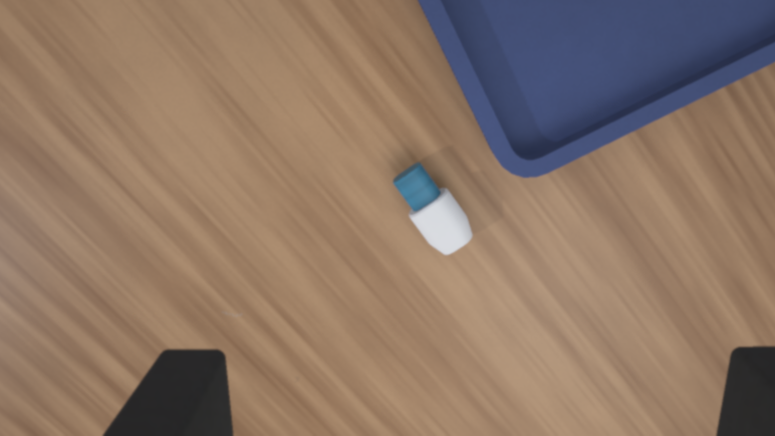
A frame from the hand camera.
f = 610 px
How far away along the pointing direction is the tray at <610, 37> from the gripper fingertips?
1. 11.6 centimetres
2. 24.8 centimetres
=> 1
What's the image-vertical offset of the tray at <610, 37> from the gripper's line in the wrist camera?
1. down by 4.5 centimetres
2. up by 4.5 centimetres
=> 2
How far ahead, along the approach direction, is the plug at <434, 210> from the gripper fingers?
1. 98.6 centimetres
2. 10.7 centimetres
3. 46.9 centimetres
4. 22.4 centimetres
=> 2
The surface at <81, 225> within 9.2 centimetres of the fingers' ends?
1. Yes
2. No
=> 2
